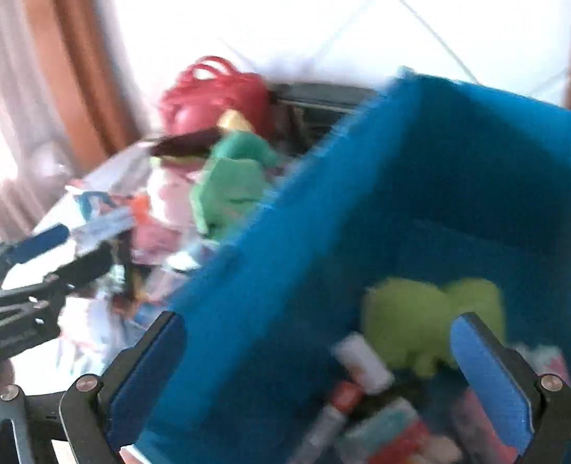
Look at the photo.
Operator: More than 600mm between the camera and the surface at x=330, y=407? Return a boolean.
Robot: false
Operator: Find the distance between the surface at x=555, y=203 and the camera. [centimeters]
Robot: roughly 39.0cm
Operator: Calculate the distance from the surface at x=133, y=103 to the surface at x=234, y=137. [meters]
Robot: roughly 0.785m
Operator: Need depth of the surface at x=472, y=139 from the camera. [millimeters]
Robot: roughly 431mm
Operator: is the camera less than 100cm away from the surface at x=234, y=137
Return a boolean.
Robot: true
